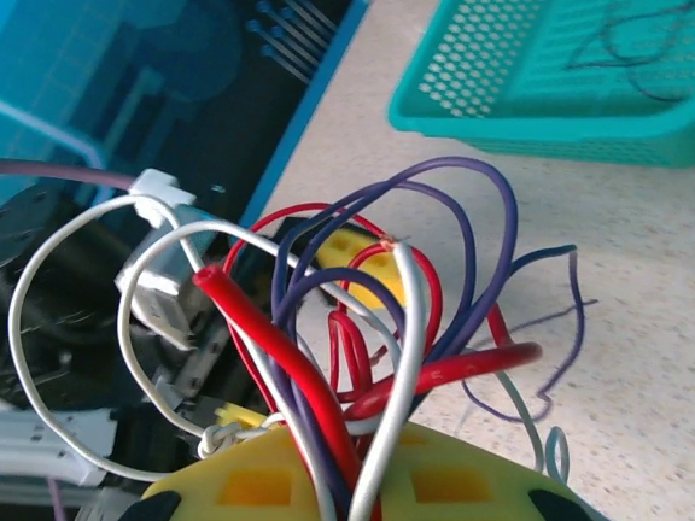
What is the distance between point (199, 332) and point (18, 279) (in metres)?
0.093

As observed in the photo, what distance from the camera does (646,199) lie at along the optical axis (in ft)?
1.108

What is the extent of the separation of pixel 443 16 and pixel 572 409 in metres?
0.348

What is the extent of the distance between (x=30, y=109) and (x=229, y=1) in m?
0.339

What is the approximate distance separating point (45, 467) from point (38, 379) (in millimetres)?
214

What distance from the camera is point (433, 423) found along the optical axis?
390mm

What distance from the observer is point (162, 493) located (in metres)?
0.063

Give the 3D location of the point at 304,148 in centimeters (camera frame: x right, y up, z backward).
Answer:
(-6.8, 17.8, -75.4)

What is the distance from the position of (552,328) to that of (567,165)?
0.141m

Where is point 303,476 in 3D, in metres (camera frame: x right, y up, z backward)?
(-0.006, -0.031, -0.067)

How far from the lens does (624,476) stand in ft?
0.926

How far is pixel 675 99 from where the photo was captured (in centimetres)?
34.6

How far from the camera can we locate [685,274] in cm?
30.1

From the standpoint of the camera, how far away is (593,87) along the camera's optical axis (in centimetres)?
40.2

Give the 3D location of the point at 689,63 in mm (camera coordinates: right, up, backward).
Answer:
(254, 147, -349)

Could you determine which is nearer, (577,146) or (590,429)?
(590,429)

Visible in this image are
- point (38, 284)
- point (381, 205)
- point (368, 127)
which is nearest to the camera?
point (38, 284)

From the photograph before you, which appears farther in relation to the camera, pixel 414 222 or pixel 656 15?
pixel 414 222

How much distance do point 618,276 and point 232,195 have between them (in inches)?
25.39

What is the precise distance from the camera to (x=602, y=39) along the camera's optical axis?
414 millimetres

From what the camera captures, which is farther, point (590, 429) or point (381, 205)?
point (381, 205)

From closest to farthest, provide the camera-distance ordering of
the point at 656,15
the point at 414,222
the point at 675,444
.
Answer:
the point at 675,444, the point at 656,15, the point at 414,222

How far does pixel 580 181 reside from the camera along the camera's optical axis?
38.0cm
